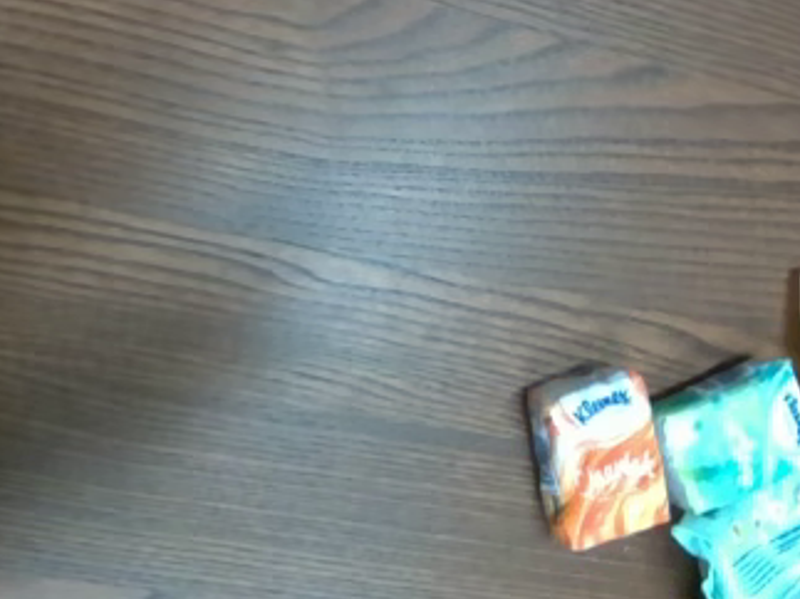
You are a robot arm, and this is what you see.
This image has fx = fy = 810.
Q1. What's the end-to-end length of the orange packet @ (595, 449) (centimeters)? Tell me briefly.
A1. The physical length of the orange packet @ (595, 449) comes to roughly 7.7 cm.

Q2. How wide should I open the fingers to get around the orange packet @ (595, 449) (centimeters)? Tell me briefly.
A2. The span of the orange packet @ (595, 449) from edge to edge is 5.4 cm.

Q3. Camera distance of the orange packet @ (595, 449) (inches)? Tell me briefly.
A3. From the viewpoint of this photo, the orange packet @ (595, 449) is 14.2 in away.

